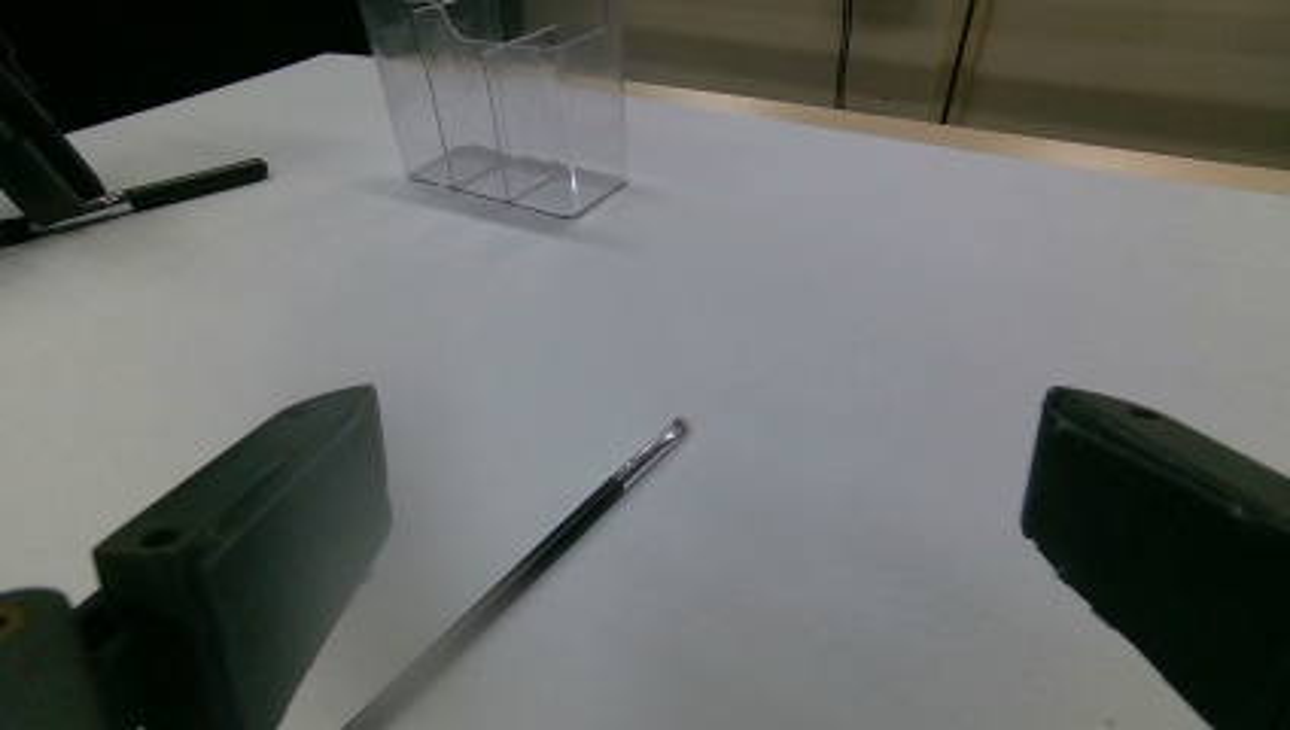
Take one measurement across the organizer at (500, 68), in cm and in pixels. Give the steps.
Actual size ≈ 13.1 cm
Opposite edges: (390, 109), (622, 109)
Size in the image = 622 - 390 = 232 px
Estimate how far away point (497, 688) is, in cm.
15.8
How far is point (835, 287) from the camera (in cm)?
28.7
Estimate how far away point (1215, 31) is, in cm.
112.0
